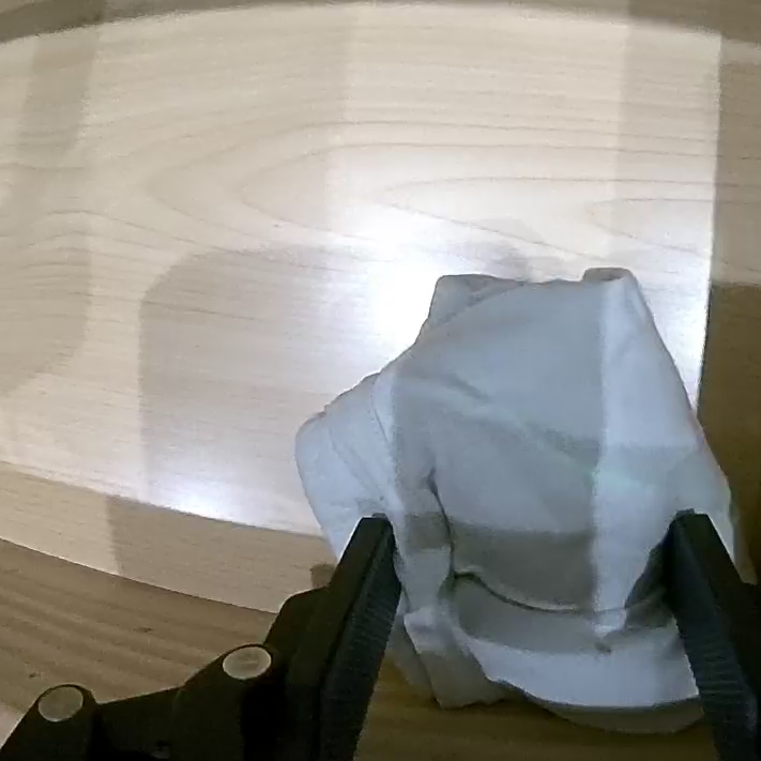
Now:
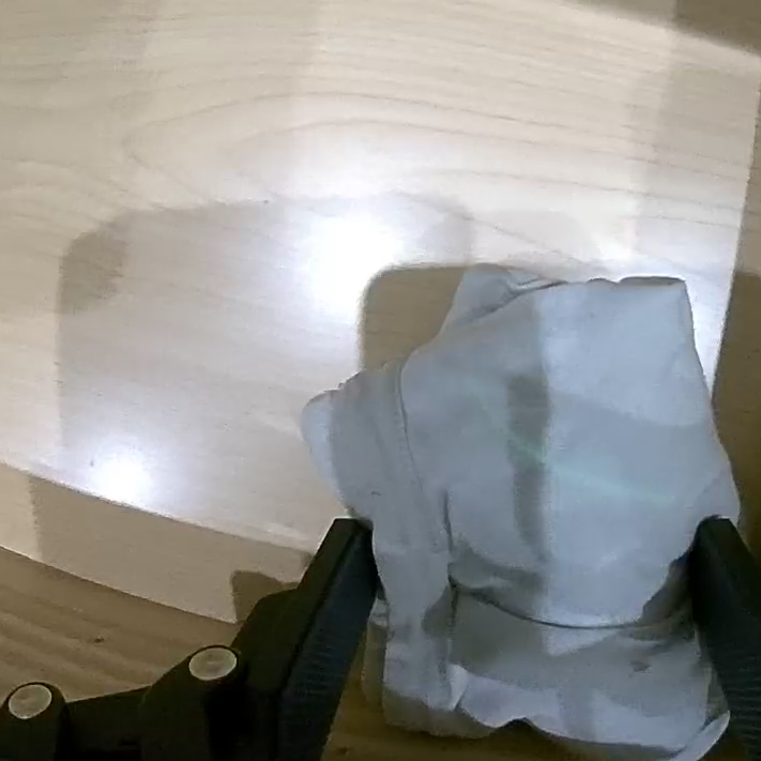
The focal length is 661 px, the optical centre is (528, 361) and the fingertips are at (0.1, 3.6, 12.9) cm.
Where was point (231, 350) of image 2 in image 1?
[261, 365]
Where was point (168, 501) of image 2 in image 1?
[227, 507]
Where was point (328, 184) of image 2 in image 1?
[328, 206]
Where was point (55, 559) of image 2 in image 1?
[123, 572]
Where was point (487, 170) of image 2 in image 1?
[468, 177]
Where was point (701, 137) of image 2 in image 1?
[666, 121]
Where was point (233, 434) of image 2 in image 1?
[276, 441]
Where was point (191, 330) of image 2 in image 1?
[220, 351]
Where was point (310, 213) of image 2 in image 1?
[317, 234]
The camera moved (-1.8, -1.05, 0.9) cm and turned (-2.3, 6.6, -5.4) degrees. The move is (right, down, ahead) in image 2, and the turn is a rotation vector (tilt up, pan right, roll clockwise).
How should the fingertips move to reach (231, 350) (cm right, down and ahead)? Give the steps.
Same point in image 1: (261, 365)
Lens distortion: noticeable, but triangulation still works here
Without the rotation = (261, 365) rotated by (2.3, -6.6, 5.4) degrees = (169, 308)
Shift in x = 169 − 231 = -62 px
Pixels from centre = 169 − 528 = -359 px
Depth = (focal length × move right − pixels from centre × move ahead) ÷ shift = (661 × (-1.8) − (-359) × 0.9) ÷ (-62) = (-1189.8 − (-323.1)) ÷ (-62) = -866.7 ÷ (-62) = 14.0 cm
Right of the camera ≈ -6.8 cm
Down from the camera ≈ -0.2 cm
From the fingertips = (right, down, depth) − fingertips = (-6.8, -0.2, 14.0) − (0.1, 3.6, 12.9) = (-6.9, -3.8, 1.1) cm
Between the fingers? no
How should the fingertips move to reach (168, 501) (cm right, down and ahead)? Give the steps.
Same point in image 1: (227, 507)
Lens distortion: too large to triangulate
Depth by eye ≈ 13.9 cm
Right of the camera ≈ -8.6 cm
Down from the camera ≈ 3.4 cm
From the fingertips = (right, down, depth) − fingertips = (-8.6, 3.4, 13.9) − (0.1, 3.6, 12.9) = (-8.7, -0.2, 1.0) cm
Between the fingers? no
